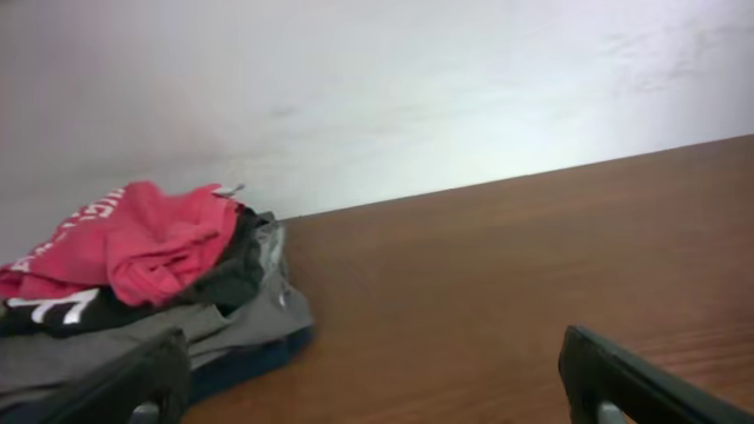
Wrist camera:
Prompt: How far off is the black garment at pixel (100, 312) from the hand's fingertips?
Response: About 33.7 cm

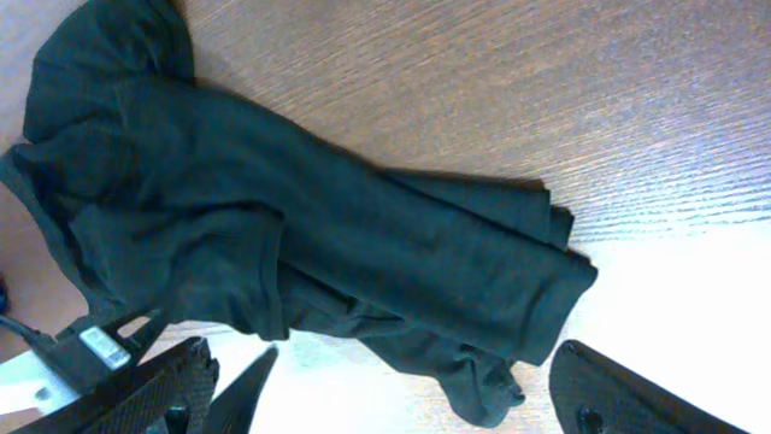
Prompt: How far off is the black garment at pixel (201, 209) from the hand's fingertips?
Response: About 33.1 cm

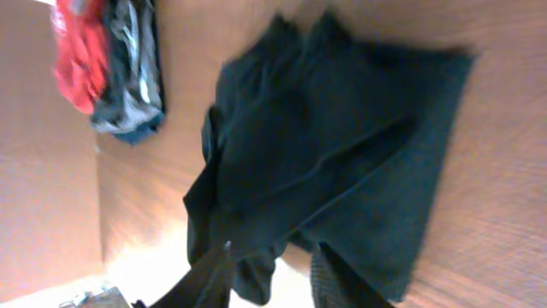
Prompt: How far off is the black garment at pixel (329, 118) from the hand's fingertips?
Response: About 13.8 cm

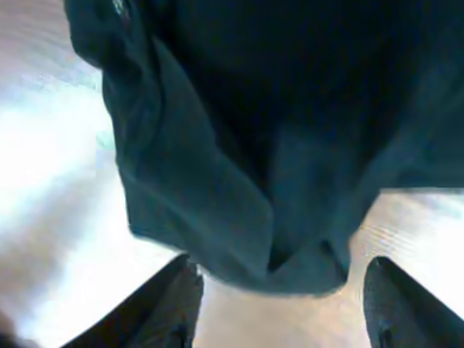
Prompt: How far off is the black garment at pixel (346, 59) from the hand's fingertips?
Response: About 10.1 cm

